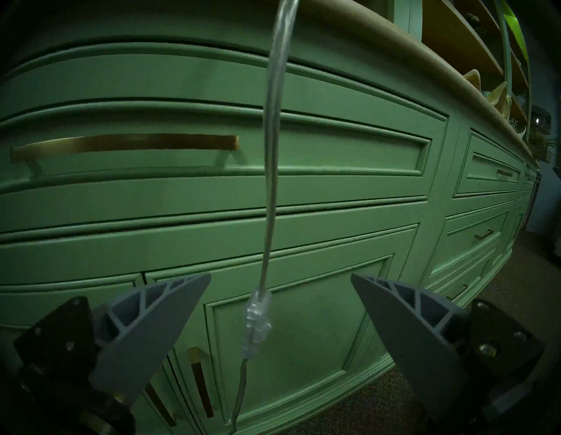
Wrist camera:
[request] Report the depth value at pixel (220, 227).
(A) 12.6cm (B) 19.1cm
[reply] B
[request] camera distance: pixel (477, 238) less than pixel (165, 184)?
(A) No (B) Yes
[reply] A
[request] How far into the scene is pixel (254, 235), counting from the camera?
(A) 13.0cm (B) 33.8cm (C) 21.0cm
[reply] C
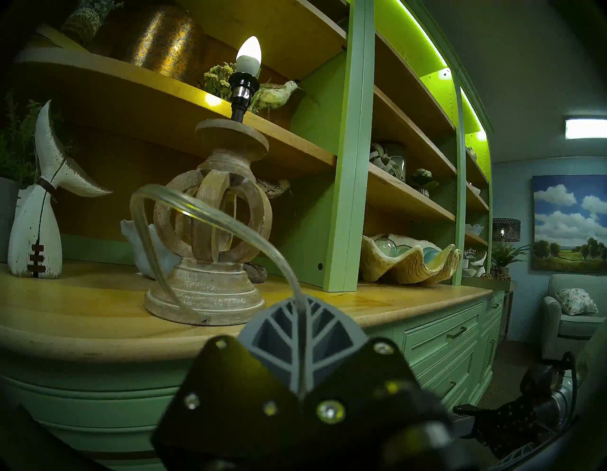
[request] Report the depth value at pixel (451, 180).
(A) 31.2cm (B) 225.0cm (C) 116.4cm (D) 60.2cm
[reply] C
[request] camera distance: pixel (167, 151) less than pixel (433, 271)?
(A) No (B) Yes
[reply] B
[request] How far into the scene is pixel (456, 352), counting from the camera?
(A) 12.3cm (B) 74.1cm (C) 40.7cm (D) 22.4cm
[reply] B
